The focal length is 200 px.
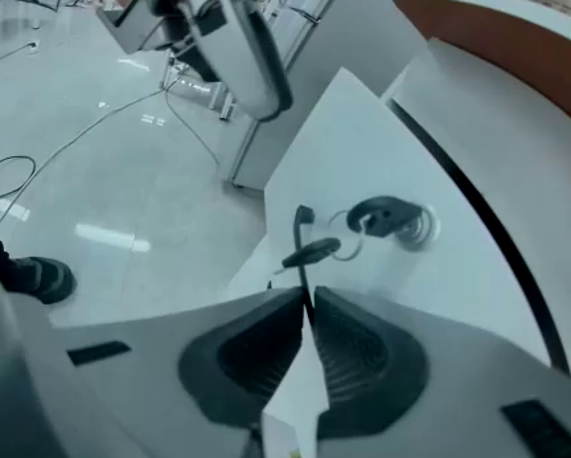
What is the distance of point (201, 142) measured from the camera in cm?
88.8

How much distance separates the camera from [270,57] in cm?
14.9

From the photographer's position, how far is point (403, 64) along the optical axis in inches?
16.44

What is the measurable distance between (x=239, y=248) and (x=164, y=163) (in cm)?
46.6

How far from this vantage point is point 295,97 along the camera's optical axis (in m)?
0.522

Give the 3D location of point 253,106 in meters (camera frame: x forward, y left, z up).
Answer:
(0.119, 0.024, 0.082)

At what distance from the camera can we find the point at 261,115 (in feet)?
0.408

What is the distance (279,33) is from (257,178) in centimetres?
54.3

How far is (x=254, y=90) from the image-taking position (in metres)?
0.111

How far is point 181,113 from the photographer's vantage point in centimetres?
91.2

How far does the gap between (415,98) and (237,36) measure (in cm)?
15.3

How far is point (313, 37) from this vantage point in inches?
14.40

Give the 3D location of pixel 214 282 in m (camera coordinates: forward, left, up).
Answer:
(0.639, 0.226, -0.174)

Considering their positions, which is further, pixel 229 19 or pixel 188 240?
pixel 188 240

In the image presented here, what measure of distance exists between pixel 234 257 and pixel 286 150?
0.432 meters

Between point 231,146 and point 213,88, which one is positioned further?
point 213,88

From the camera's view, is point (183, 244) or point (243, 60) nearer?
point (243, 60)
